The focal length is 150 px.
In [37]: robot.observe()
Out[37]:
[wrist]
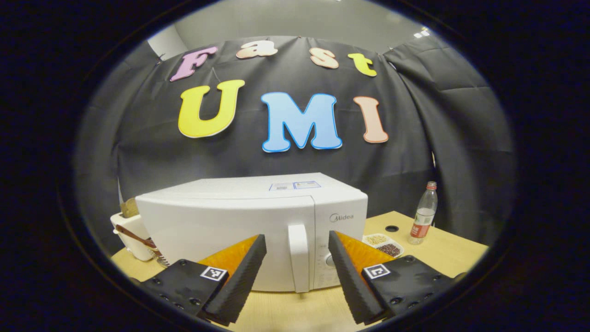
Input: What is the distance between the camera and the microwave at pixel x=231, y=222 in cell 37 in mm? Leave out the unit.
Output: 175
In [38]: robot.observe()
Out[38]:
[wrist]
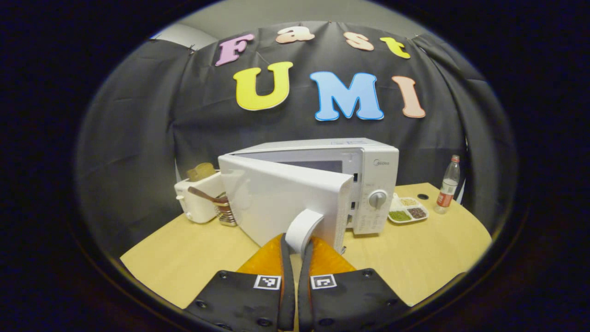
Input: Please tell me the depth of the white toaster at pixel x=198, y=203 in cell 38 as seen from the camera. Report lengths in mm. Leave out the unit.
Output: 436
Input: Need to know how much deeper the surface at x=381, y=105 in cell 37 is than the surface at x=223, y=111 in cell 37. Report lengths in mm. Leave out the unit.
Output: 169
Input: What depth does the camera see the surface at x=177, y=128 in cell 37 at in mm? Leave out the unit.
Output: 510
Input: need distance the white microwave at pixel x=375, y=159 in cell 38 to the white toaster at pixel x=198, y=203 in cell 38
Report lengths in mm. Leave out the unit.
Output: 565
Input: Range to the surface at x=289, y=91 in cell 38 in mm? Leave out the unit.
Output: 667
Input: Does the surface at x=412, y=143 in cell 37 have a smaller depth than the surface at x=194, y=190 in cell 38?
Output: No.
